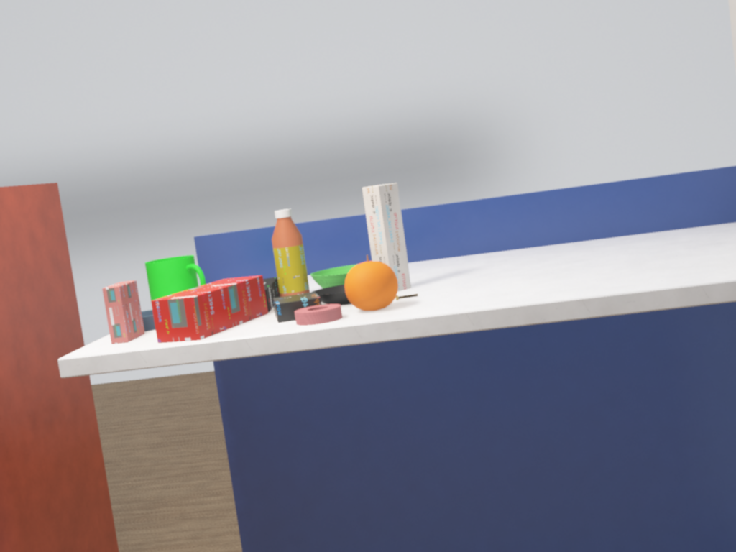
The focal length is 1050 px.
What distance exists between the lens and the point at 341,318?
5.130 ft

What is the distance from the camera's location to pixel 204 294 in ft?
5.131

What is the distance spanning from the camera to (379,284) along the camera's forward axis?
156.5 centimetres

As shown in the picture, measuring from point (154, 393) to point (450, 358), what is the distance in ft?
12.893

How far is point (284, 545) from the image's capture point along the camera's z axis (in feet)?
7.850

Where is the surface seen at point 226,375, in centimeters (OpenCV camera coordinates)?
(-31.8, 22.4, 236.1)

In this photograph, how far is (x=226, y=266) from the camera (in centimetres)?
233.1

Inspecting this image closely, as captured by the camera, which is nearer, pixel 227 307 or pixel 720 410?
pixel 227 307

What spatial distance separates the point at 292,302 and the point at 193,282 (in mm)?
366

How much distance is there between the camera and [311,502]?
2372 millimetres

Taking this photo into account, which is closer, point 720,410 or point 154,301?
point 154,301

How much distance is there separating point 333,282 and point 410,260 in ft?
1.564

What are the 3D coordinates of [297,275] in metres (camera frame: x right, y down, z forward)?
(-0.126, -0.001, 1.868)

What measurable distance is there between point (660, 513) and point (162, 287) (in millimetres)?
1185

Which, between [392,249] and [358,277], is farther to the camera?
[392,249]

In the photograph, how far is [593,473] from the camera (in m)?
2.285

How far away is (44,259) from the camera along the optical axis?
2.264 meters
